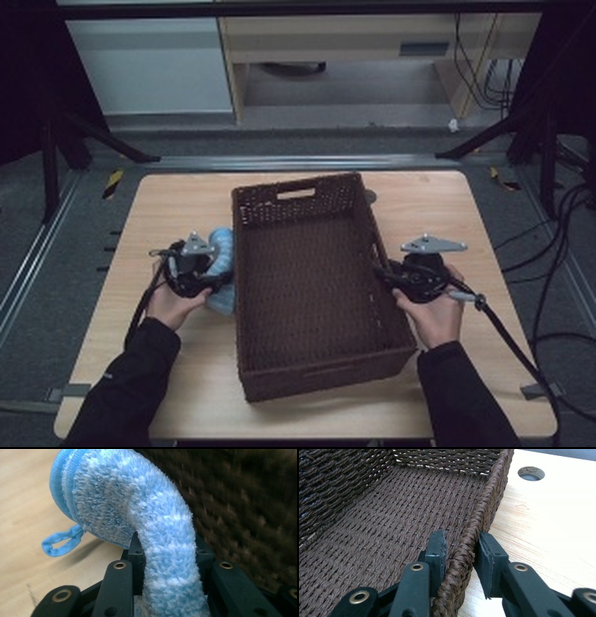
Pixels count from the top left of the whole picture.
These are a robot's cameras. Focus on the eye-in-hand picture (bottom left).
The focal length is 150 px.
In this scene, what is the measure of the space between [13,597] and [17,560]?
0.037 metres

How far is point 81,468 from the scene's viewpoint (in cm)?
8.4

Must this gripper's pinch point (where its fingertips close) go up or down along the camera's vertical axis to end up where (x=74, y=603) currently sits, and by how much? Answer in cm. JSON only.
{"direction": "down", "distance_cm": 1.8}

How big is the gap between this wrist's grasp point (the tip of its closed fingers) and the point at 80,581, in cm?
9.1

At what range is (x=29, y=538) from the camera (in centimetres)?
16.7

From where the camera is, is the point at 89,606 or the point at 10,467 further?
the point at 10,467

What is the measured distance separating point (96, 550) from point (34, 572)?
0.062 m

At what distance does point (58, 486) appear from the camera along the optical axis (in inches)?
3.71

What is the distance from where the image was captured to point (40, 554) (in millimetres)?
158

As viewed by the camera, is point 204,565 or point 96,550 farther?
point 96,550

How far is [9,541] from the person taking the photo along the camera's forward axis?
16.5cm

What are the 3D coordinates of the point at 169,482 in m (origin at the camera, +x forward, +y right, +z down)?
(0.078, 0.011, -0.026)

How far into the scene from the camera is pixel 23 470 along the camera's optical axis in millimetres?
216

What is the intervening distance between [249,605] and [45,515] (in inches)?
8.19

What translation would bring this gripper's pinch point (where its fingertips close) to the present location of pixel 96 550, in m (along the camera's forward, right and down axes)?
(0.046, -0.065, 0.011)

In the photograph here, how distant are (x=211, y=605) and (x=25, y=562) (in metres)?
0.177

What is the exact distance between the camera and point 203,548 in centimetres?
7.8

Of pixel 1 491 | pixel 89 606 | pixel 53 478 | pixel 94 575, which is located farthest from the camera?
pixel 1 491

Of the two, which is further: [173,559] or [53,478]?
[53,478]

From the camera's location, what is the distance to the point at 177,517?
0.072m

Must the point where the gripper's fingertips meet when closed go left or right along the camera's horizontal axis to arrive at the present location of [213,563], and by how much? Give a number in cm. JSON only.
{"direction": "right", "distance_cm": 2.2}

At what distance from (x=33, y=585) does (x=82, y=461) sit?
0.131m

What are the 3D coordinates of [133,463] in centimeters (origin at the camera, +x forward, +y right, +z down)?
(7.7, -0.8, -3.5)

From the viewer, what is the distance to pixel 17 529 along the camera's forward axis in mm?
172

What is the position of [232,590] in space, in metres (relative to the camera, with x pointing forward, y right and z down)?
(0.057, 0.031, 0.021)

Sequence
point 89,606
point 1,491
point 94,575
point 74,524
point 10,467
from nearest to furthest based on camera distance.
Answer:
point 89,606 → point 94,575 → point 74,524 → point 1,491 → point 10,467
